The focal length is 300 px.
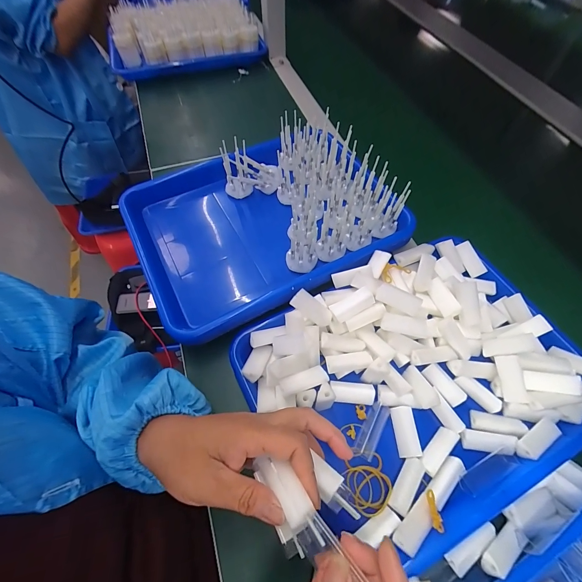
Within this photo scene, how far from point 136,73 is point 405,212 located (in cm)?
60.9

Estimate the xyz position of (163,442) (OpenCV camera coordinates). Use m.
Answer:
(-0.091, 0.108, 0.214)

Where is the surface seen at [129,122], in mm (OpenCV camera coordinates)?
(-496, -516, 918)

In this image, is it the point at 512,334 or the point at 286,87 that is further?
the point at 286,87

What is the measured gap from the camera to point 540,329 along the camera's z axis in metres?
0.30

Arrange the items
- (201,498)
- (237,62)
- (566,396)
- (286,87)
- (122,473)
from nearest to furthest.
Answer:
(201,498), (122,473), (566,396), (237,62), (286,87)

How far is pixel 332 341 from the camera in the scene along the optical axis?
0.32 m

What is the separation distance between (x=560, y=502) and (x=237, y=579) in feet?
0.95

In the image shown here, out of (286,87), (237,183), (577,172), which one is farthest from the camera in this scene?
(577,172)

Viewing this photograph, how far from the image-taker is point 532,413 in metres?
0.29

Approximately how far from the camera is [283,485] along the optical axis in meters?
0.20

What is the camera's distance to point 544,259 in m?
1.34

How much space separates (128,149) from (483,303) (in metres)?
1.10

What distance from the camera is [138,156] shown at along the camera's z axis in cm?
101.5

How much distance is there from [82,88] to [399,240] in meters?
0.93

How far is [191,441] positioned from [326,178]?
1.200 ft

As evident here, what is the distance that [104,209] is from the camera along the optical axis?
0.86m

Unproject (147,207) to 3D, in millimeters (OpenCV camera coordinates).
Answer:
(-199, -115, 417)

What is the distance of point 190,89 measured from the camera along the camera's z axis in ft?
2.00

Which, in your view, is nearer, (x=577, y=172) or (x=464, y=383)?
(x=464, y=383)

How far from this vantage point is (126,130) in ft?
3.10

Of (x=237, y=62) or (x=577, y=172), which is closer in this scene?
(x=237, y=62)

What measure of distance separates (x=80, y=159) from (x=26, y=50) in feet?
0.96
